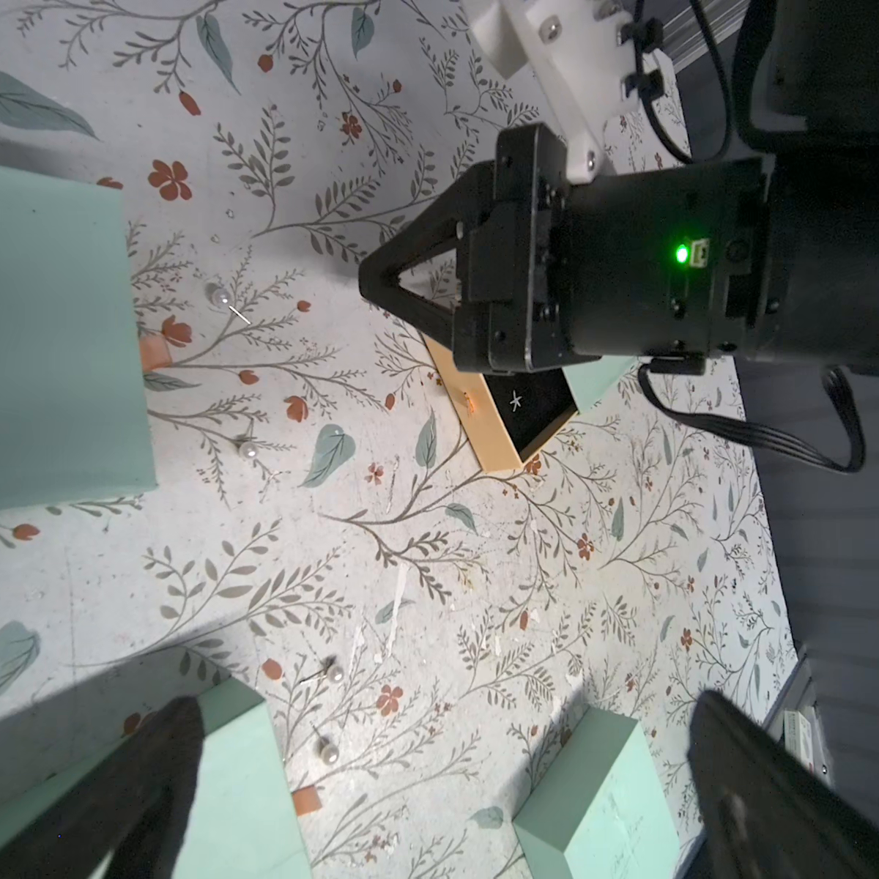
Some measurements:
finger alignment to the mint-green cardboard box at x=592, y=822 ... Right: 0.08 metres; down: 0.21 metres
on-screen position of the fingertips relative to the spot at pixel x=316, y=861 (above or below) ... Above
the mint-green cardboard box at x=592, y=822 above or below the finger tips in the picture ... Below
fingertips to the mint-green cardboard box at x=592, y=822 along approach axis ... 0.09 metres
